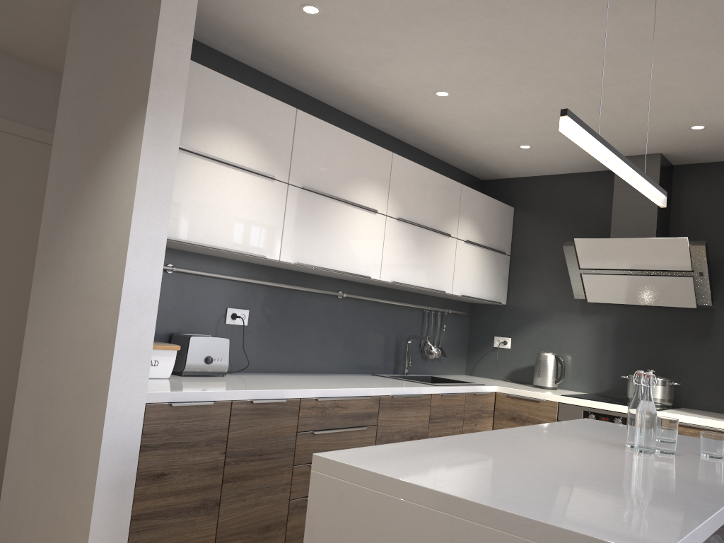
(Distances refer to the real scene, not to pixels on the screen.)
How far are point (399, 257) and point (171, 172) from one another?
1.86 m

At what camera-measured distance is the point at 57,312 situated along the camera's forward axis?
252cm

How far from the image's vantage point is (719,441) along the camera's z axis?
2.12m

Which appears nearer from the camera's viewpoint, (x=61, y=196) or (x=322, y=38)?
(x=61, y=196)

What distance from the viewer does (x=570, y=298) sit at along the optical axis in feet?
15.5

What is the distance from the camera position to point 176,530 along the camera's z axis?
2.41 m

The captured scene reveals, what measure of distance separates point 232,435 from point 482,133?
101 inches

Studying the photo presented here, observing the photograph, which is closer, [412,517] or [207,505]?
[412,517]

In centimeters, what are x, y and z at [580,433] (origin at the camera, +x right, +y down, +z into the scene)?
(83, 62, 239)

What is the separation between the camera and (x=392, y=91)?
3.54 metres

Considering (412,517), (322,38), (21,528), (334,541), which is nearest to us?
(412,517)

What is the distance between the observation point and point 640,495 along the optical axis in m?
1.45

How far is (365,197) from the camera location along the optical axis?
12.0 feet

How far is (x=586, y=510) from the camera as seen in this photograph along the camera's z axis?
4.16 ft

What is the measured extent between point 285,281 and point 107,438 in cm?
160

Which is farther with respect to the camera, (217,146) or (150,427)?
(217,146)

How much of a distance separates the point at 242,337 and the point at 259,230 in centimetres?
67

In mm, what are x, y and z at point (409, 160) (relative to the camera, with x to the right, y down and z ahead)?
(299, -703, 3982)

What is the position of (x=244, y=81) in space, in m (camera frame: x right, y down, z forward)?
(-0.63, -1.02, 3.36)

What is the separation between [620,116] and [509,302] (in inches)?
73.8

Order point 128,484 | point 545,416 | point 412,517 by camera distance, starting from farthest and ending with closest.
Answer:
point 545,416
point 128,484
point 412,517

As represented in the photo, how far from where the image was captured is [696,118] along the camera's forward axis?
3.48 m

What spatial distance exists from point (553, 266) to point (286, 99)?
246 cm
